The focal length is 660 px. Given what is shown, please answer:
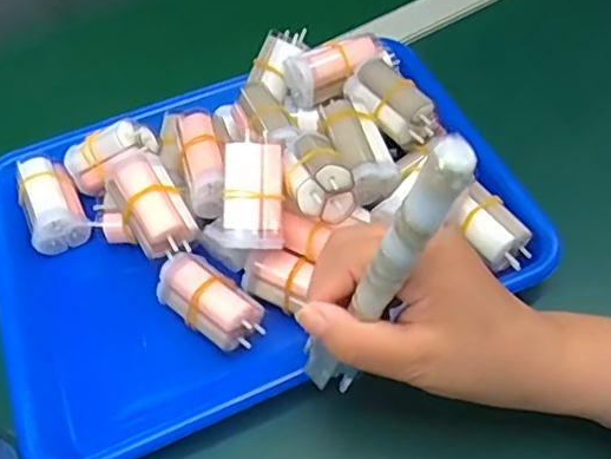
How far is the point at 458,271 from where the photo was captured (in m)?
0.293

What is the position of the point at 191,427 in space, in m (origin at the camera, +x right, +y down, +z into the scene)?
(-0.063, 0.110, 0.370)

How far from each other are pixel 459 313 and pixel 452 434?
6.35 inches

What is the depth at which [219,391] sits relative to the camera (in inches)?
15.35

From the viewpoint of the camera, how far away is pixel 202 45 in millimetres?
1760

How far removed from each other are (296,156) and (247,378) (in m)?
0.136

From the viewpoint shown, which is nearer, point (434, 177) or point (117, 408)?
point (434, 177)

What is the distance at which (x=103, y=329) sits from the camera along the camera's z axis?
429 mm

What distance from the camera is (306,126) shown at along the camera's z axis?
46.8cm

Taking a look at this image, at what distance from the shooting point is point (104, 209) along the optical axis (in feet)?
1.449

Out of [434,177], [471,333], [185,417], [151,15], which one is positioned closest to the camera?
[434,177]

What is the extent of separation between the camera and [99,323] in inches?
17.01

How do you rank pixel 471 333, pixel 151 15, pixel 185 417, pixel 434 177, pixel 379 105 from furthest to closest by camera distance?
pixel 151 15
pixel 379 105
pixel 185 417
pixel 471 333
pixel 434 177

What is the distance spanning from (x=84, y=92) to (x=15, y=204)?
52.37 inches

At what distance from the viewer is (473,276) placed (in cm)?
29.9

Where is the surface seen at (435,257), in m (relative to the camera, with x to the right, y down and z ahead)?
(0.057, 0.012, 0.288)

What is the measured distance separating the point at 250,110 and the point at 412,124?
10.7cm

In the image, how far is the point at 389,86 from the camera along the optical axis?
440 millimetres

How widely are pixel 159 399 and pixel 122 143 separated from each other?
16.6 centimetres

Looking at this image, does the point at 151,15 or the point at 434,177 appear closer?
the point at 434,177

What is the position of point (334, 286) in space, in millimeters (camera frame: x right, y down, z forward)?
(13, 26, 302)

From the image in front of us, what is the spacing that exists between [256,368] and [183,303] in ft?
0.195
